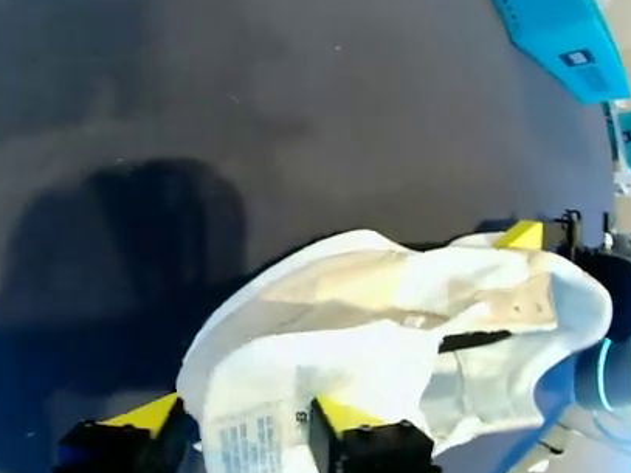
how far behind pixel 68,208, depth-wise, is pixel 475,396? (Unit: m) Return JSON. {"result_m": 0.037}
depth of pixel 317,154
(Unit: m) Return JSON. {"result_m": 0.191}
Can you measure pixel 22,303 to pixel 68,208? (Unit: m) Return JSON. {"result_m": 0.058}
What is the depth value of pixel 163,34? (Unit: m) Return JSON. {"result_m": 0.148}
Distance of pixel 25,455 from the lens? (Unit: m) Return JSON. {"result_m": 0.108}
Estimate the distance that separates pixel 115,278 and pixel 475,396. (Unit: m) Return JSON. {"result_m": 0.217}
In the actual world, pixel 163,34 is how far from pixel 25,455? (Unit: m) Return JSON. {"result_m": 0.275}
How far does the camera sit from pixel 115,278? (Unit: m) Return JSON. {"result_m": 0.142}
